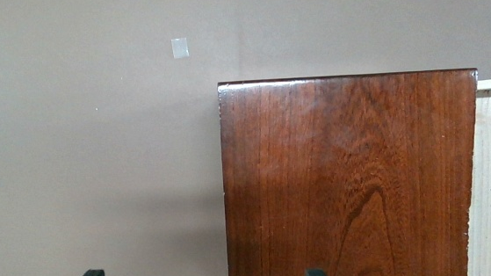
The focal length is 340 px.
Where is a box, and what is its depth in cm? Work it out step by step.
Position in the image: (347, 213)
Endpoints: (226, 227), (468, 214)
Size in pixels = √((468 - 226)² + (227 - 214)²) = 242 px
Real size ≈ 25.3 cm
Distance from the camera = focal length · real size / size in pixels = 340 · 25.3 / 242 = 35.5 cm
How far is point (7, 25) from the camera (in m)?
0.537
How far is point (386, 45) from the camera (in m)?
0.527
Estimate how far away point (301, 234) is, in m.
0.358
